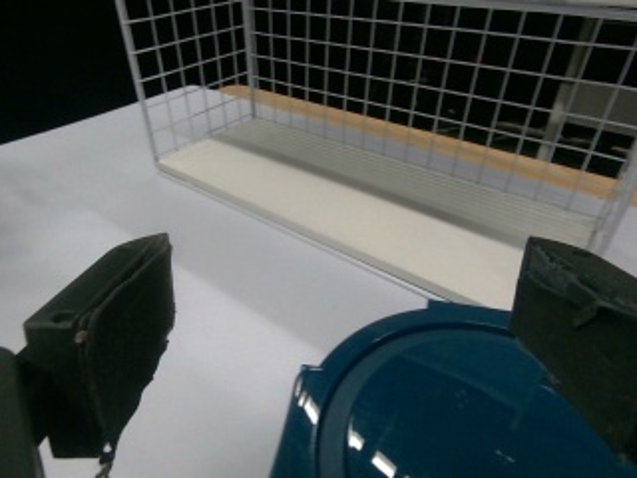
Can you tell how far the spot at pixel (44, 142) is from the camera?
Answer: 51.7 centimetres
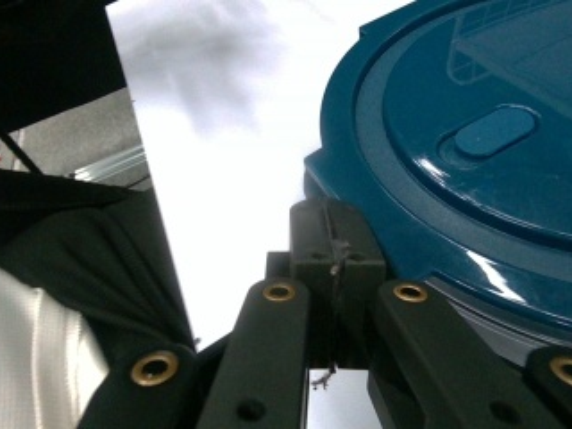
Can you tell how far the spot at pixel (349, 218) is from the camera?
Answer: 9.1 centimetres
